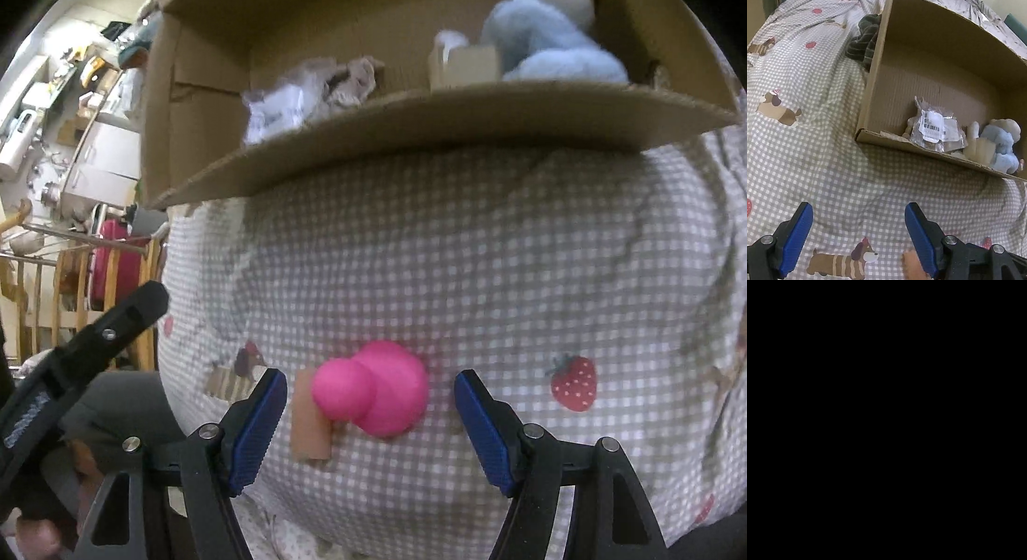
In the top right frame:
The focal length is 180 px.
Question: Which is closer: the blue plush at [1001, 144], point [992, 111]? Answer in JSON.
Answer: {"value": "blue plush at [1001, 144]"}

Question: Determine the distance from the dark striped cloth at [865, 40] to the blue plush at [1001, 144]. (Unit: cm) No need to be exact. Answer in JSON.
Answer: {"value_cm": 27}

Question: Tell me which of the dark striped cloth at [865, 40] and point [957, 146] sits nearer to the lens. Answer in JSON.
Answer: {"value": "point [957, 146]"}

